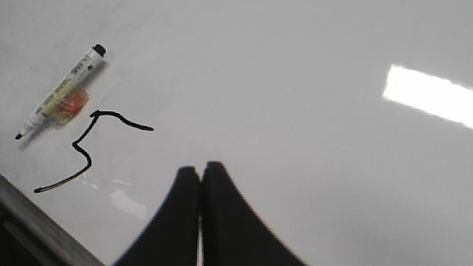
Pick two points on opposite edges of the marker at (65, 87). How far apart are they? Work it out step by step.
Physical size: about 13.6 cm
Edges: (19, 139), (102, 47)
Apparent size = sqrt((102 - 19)^2 + (139 - 47)^2) = 124 px
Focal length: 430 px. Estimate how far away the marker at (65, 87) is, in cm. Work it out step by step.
Depth = focal length * physical size / apparent size = 430 * 13.6 / 124 = 47.2 cm
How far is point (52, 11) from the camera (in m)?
0.56
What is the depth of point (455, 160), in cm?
32.3
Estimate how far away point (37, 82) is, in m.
0.52
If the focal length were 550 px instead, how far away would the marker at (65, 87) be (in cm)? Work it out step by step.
Depth = focal length * physical size / apparent size = 550 * 13.6 / 124 = 60.3 cm
